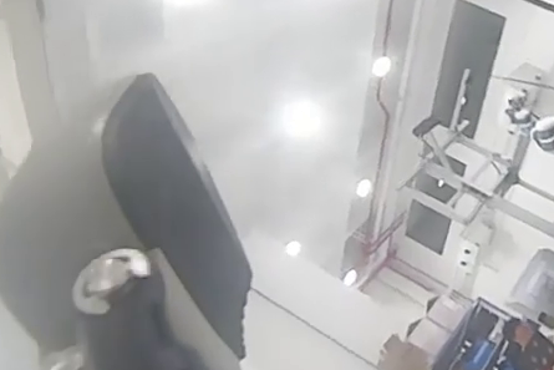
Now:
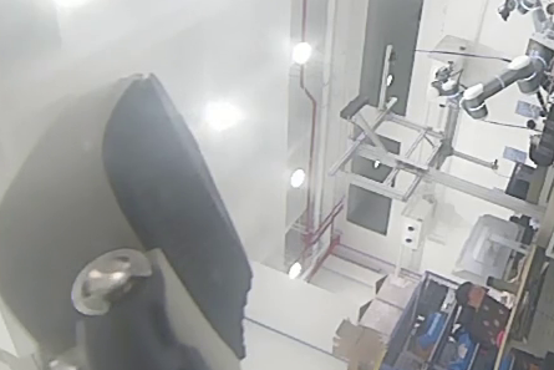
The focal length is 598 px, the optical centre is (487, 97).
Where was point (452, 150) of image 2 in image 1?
[518, 179]
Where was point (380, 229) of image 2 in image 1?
[436, 249]
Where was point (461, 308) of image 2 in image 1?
[508, 342]
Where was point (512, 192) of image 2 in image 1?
out of view
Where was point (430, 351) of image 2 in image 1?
out of view
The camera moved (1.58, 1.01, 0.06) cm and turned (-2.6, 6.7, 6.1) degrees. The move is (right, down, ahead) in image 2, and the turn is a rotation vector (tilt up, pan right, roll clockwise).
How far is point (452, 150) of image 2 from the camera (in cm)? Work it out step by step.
Match in image 1: (518, 179)
Lens distortion: small
Corrected for the turn = (518, 179) rotated by (2.6, -6.7, -6.1) degrees = (455, 152)
Parallax in x = 455 - 452 = 3 px, too small to triangulate
Estimated depth ≈ 567.3 cm
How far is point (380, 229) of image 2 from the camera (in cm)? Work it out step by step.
Match in image 1: (436, 249)
Lens distortion: small
Corrected for the turn = (436, 249) rotated by (2.6, -6.7, -6.1) degrees = (381, 231)
Parallax in y = 231 - 229 = 2 px, too small to triangulate
Estimated depth ≈ 655.1 cm
